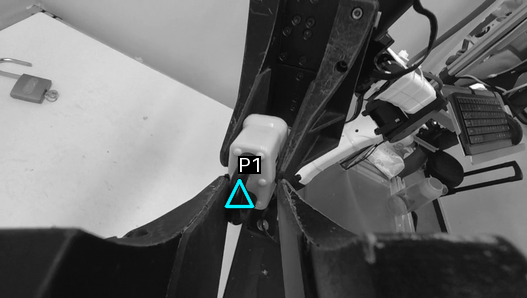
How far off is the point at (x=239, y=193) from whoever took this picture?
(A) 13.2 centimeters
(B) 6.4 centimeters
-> (A)
